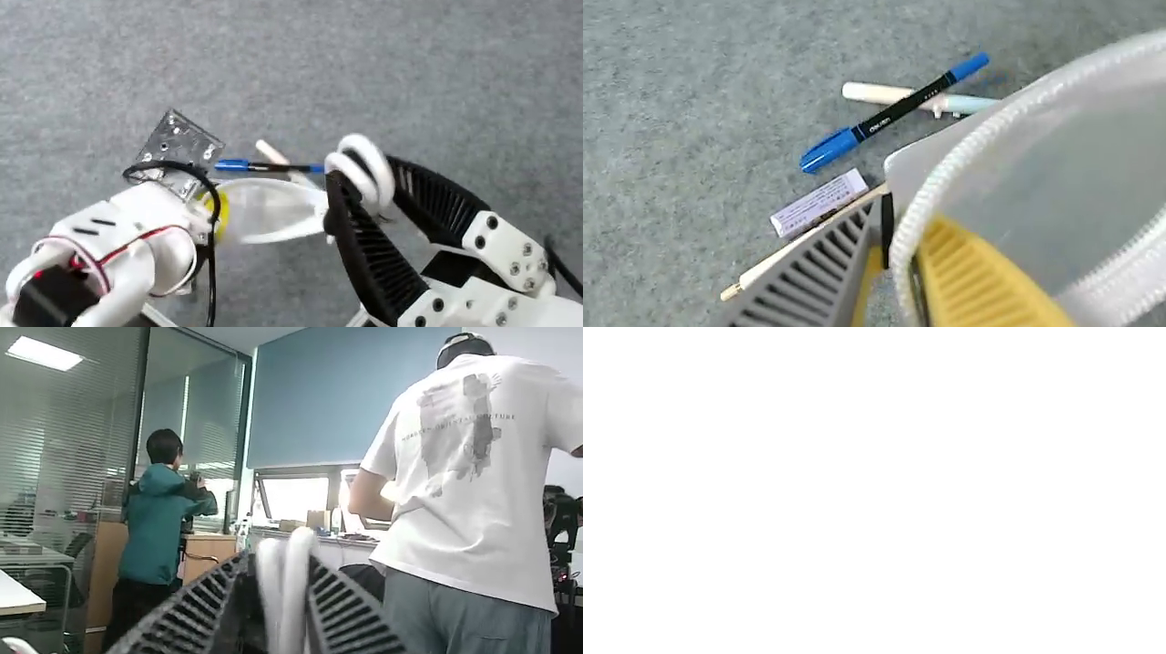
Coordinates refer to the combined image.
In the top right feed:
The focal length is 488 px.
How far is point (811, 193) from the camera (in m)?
0.307
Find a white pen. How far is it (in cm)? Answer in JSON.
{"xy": [868, 92], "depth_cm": 33.1}
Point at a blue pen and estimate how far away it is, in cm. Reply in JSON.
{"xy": [896, 112], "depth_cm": 31.7}
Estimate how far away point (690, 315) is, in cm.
28.8
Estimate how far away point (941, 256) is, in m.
0.110
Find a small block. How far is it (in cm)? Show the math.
Location: (821, 203)
Edge pixels: (774, 231), (863, 179)
Size in the image = √((863 − 774)² + (231 − 179)²) = 103 px
Actual size ≈ 6.2 cm
Depth = focal length × actual size ÷ size in the image = 488 × 6.2 ÷ 103 = 29.4 cm
